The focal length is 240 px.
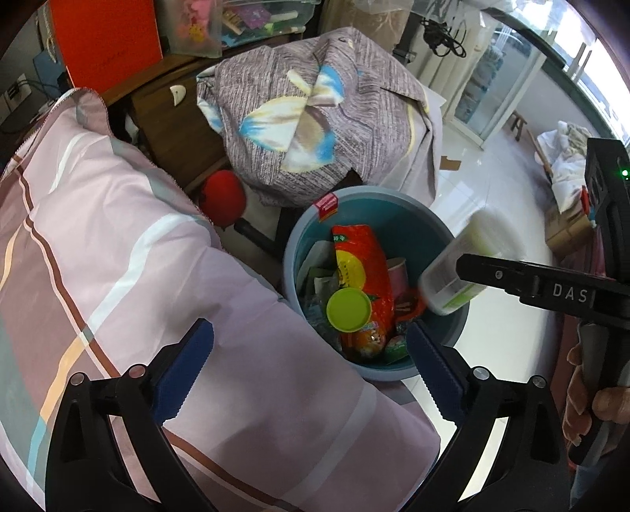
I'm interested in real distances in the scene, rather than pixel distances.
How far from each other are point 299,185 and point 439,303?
0.668 feet

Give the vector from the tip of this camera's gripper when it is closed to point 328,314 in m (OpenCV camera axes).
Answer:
(0.024, 0.031, 0.137)

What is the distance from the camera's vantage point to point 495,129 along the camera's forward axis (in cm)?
102.7

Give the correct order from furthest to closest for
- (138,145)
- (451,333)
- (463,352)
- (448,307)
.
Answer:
1. (463,352)
2. (138,145)
3. (451,333)
4. (448,307)

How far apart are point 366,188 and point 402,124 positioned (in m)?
0.147

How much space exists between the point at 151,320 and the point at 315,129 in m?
0.248

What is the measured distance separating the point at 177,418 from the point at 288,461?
7.7 centimetres

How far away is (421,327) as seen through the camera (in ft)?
0.322

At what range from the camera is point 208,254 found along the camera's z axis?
0.509 feet

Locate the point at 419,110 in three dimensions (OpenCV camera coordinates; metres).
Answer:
(0.206, -0.267, 0.353)

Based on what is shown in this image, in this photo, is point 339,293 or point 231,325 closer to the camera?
point 231,325

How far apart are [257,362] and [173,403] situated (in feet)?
0.238

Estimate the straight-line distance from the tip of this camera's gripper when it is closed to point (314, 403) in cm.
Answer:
5.9

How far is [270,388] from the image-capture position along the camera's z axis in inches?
5.13

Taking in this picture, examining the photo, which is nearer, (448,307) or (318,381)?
(318,381)

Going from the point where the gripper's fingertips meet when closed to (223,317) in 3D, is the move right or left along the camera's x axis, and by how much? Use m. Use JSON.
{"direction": "left", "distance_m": 0.052}

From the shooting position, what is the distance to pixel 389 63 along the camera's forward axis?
0.321 m

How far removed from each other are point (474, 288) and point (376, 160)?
0.707 ft

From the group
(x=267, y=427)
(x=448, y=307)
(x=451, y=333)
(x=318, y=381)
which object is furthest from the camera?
(x=451, y=333)

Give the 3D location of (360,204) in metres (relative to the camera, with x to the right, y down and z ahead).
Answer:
(0.070, -0.068, 0.311)

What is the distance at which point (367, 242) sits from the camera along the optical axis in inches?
13.21

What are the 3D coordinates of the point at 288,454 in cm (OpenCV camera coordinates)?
(-1.2, 12.5, 11.4)

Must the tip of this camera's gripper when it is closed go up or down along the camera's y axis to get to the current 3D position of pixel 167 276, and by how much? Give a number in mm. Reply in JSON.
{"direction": "up", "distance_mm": 20}

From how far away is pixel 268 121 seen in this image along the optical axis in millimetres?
278

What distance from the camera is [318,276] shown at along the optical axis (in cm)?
36.5

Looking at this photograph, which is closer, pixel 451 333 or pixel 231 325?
pixel 231 325

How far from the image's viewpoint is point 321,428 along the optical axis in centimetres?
12.5
